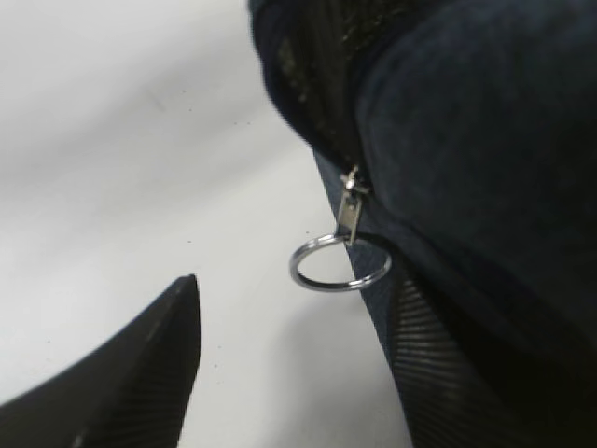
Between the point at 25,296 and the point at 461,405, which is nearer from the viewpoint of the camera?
the point at 461,405

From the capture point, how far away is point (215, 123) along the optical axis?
282 millimetres

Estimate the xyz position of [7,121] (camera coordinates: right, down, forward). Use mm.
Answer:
(-213, -62, 336)

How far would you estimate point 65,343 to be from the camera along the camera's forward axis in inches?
8.43

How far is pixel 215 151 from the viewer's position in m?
0.267

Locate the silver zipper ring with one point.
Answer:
(329, 286)

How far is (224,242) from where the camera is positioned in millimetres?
227

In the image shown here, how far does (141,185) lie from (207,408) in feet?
0.448

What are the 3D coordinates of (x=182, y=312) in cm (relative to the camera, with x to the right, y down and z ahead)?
(-2.6, 2.3, 10.1)

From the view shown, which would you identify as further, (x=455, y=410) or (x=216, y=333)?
(x=216, y=333)

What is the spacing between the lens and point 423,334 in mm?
97

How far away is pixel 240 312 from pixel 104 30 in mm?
296

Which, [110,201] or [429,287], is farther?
[110,201]

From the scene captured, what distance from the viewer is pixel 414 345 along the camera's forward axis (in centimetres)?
10.2

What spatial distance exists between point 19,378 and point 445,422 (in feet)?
0.660

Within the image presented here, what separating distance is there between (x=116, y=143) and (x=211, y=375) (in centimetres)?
17.2

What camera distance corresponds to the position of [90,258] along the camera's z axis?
24.2 centimetres

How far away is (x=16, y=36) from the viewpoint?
16.19 inches
